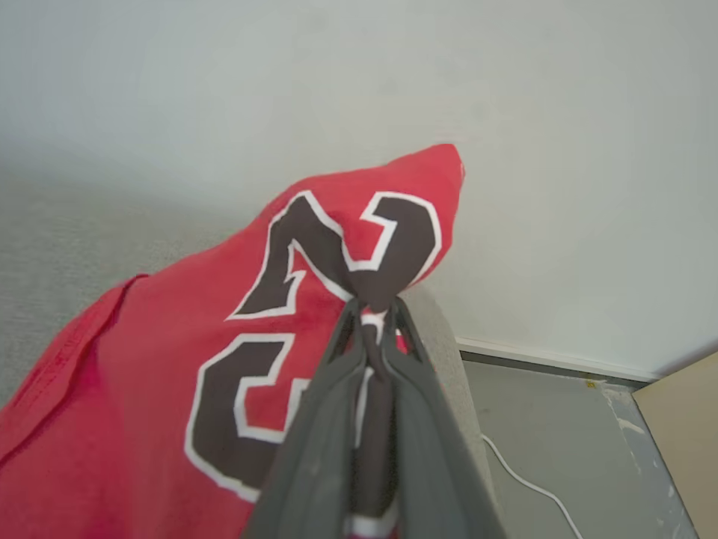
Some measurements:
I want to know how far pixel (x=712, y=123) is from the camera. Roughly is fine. About 35 cm.
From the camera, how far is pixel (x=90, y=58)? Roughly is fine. 34 cm or so.
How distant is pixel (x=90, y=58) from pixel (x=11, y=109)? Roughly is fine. It's about 11 cm.
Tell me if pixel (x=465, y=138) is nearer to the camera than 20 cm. no
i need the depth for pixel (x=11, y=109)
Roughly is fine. The camera is 37 cm from pixel (x=11, y=109).
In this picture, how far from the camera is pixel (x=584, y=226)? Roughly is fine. It's 45 cm away.
